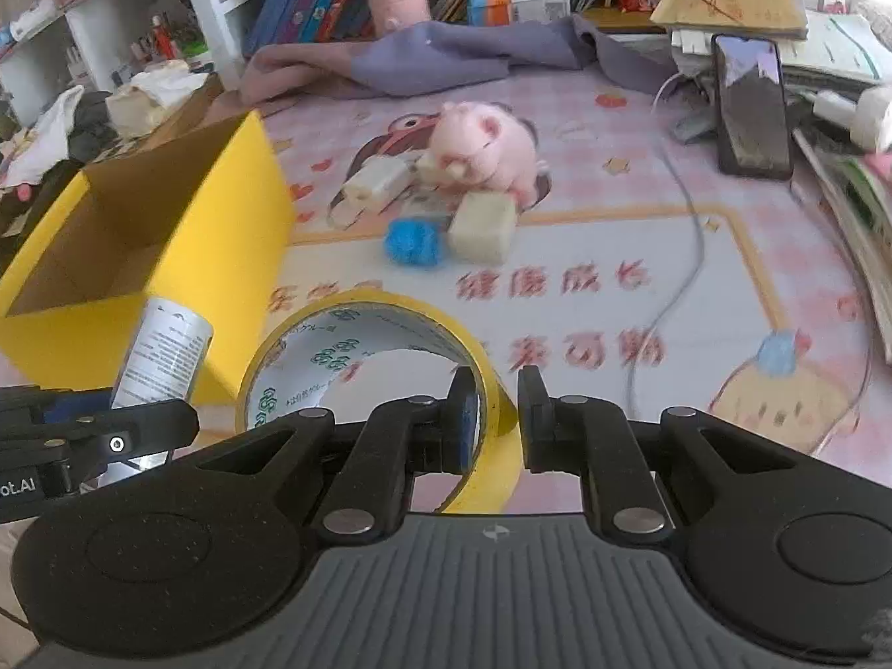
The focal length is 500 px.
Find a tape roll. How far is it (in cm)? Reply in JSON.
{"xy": [320, 340], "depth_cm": 14.9}
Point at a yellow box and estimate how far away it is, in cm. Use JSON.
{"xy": [187, 221], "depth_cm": 26.6}
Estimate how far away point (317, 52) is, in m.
0.59
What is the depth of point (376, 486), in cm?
6.3
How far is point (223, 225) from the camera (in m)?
0.31
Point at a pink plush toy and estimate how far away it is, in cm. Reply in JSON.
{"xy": [478, 143], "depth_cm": 35.1}
